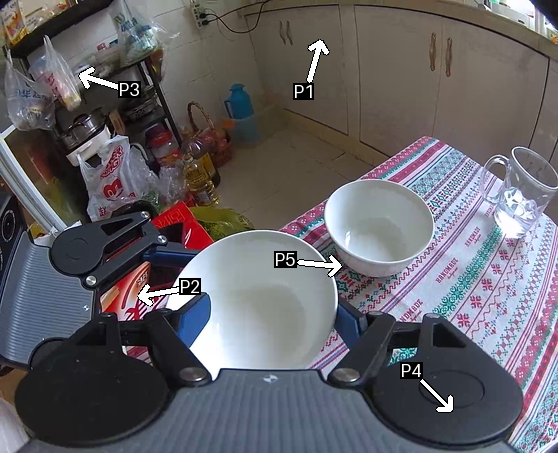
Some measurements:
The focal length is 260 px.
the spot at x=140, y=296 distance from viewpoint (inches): 18
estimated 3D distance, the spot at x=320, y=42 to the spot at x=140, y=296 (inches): 48
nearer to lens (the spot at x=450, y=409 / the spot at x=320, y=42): spot at x=450, y=409
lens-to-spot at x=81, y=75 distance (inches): 28
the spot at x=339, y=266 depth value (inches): 10
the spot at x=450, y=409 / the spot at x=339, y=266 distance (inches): 9
